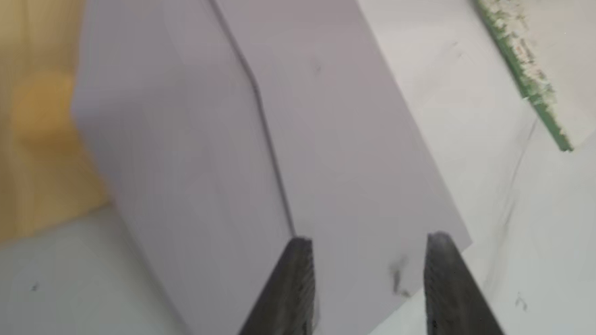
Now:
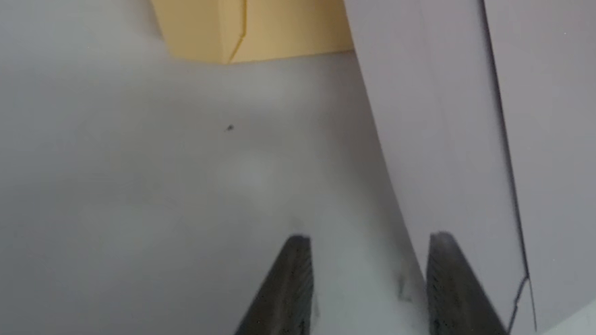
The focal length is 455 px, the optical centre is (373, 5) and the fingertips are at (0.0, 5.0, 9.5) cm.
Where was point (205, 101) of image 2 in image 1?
[5, 270]
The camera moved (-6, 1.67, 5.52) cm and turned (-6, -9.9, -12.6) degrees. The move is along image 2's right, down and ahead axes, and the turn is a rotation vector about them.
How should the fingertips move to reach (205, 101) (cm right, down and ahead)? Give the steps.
In image 1: (5, 270)
Lens distortion: small
Corrected for the turn = (5, 270) rotated by (6, 9.9, 12.6) degrees = (96, 120)
Shift in x = 96 − 205 = -109 px
Pixels from centre = 96 − 373 = -277 px
Depth = (focal length × move right − pixels from centre × move ahead) / shift = (455 × (-6) − (-277) × 5.52) / (-109) = (-2730 − (-1529.04)) / (-109) = -1200.96 / (-109) = 11.0 cm
Right of the camera = (x − centre x) × depth / focal length = (205 − 373) × 11.0 / 455 = -4.1 cm
Down from the camera = (y − centre y) × depth / focal length = (101 − 5) × 11.0 / 455 = 2.3 cm
Offset = (right, down, depth) − fingertips = (-4.1, 2.3, 11.0) − (0.0, 5.0, 9.5) = (-4.1, -2.7, 1.5) cm
Between the fingers? no
